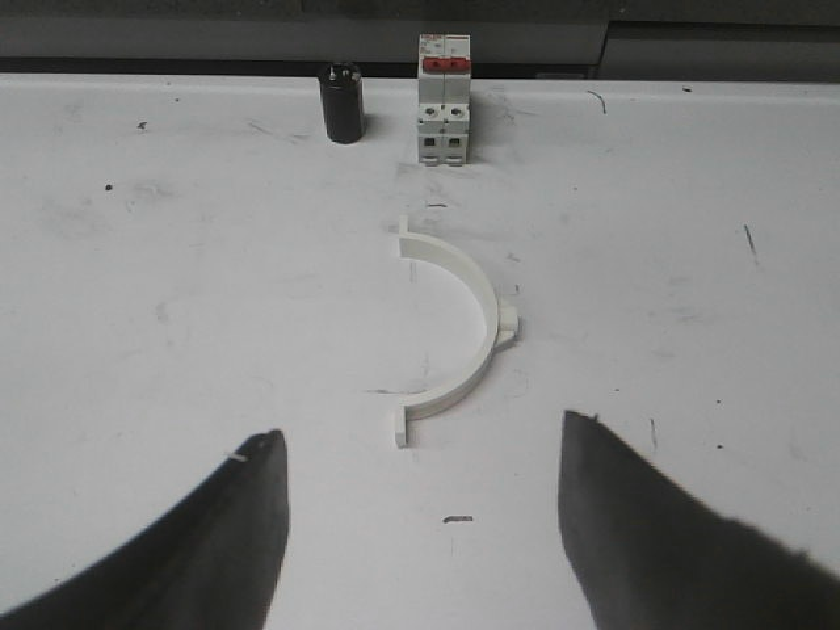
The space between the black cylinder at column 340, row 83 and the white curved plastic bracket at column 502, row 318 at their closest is 9.8 cm.
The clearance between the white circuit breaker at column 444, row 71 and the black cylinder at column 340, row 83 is 4.1 cm.
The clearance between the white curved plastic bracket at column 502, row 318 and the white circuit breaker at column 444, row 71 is 6.9 cm.
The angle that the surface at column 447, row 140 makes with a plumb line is 3°.
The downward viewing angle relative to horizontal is 58°.
